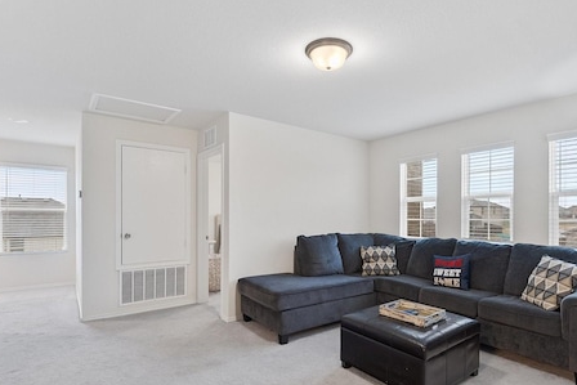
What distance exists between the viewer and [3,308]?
478 centimetres

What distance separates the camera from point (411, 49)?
8.54ft

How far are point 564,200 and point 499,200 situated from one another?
2.25ft

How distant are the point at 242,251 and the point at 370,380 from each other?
219 centimetres

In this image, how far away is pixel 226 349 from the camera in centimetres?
323

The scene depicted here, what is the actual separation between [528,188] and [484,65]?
1731 millimetres

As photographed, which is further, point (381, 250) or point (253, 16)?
point (381, 250)

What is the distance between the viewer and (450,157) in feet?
14.9

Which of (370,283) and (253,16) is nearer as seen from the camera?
(253,16)

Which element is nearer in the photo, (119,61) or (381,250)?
(119,61)

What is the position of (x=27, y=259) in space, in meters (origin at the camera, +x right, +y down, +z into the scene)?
(-4.34, 1.16, 6.05)

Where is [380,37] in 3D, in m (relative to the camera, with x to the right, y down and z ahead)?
(0.65, -1.06, 2.46)

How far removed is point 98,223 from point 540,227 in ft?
16.9

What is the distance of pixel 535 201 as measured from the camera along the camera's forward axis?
3651mm

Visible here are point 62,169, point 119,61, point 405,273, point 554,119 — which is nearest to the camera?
point 119,61

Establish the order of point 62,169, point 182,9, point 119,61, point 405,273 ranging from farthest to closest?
point 62,169
point 405,273
point 119,61
point 182,9

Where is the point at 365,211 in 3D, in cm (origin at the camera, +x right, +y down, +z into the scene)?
(131, 35, 575)

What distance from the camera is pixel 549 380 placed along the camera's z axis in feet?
7.97

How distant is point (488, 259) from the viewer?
3.59 metres

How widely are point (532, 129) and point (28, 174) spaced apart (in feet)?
24.5

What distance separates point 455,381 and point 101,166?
4429 millimetres

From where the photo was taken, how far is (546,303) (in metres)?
2.71

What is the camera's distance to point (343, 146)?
5496 mm
